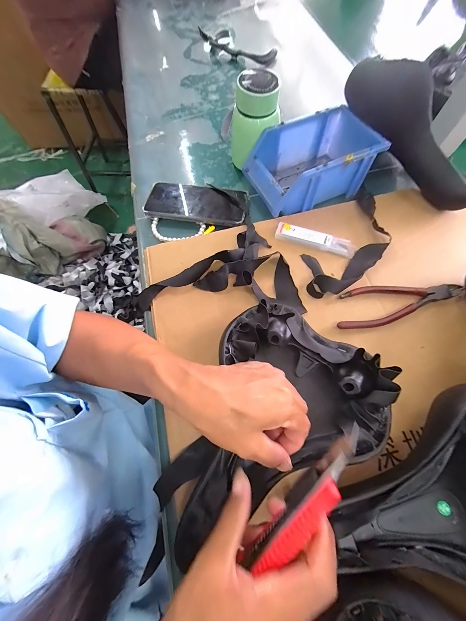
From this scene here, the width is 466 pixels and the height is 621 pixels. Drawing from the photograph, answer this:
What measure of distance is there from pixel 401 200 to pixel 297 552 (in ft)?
1.528

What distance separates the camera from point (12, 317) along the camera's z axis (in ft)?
0.550

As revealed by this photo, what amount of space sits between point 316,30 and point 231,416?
1.312 meters

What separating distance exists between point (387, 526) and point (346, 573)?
0.050 meters

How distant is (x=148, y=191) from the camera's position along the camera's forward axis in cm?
39.4

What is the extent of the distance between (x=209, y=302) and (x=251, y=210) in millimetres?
186

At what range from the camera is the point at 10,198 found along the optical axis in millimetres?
1066

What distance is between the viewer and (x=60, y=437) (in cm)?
19.6

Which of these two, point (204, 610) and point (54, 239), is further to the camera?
point (54, 239)

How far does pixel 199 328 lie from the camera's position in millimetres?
316

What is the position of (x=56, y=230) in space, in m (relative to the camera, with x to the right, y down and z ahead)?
(-0.819, -0.370, 1.065)

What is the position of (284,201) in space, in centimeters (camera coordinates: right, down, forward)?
(7.5, -15.9, 33.5)

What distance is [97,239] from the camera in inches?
44.85

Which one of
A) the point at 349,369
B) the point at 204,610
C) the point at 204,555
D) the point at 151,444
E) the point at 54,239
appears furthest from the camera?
the point at 54,239

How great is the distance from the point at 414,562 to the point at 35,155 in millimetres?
2678

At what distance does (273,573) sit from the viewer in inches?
5.52

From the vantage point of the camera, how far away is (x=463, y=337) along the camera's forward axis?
288 mm

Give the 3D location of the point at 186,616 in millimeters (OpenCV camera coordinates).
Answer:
(-27, 177, 133)

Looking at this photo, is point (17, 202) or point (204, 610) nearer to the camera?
point (204, 610)

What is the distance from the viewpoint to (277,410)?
0.546 feet

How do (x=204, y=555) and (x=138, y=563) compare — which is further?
(x=138, y=563)

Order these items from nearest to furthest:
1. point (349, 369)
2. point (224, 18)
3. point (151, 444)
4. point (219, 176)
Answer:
point (349, 369) < point (151, 444) < point (219, 176) < point (224, 18)

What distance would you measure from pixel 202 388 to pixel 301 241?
26.2cm
